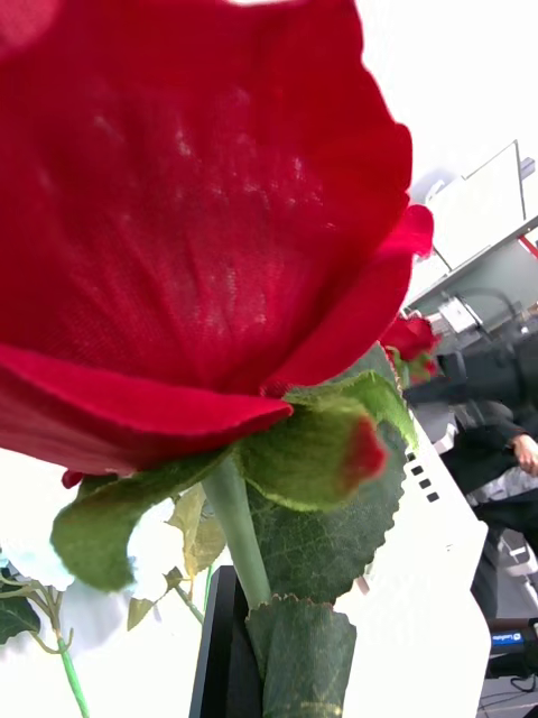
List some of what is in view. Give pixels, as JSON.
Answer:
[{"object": "stem", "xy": [237, 527]}, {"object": "leaf", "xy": [300, 662]}]

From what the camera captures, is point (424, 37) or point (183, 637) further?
point (424, 37)

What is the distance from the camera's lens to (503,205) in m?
3.02

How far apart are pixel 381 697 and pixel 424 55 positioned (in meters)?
2.85

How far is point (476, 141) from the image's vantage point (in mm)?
2712

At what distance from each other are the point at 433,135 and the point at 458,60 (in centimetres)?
40.0

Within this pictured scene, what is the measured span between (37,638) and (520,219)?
3.61 metres

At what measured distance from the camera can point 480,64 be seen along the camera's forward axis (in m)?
2.41

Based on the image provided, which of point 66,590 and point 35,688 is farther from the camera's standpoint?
point 66,590

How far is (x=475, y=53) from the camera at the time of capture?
2.38m

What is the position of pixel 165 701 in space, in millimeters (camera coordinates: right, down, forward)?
(-72, 243, 308)

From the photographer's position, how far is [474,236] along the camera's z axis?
3205 millimetres

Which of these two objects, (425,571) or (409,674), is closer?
(409,674)

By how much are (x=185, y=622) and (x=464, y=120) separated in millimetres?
3076

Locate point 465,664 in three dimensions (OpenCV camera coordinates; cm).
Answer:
(30.4, 46.8, 66.5)

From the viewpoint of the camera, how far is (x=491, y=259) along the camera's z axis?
10.729 ft

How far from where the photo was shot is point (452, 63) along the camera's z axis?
7.867ft

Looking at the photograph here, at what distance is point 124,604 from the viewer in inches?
12.81
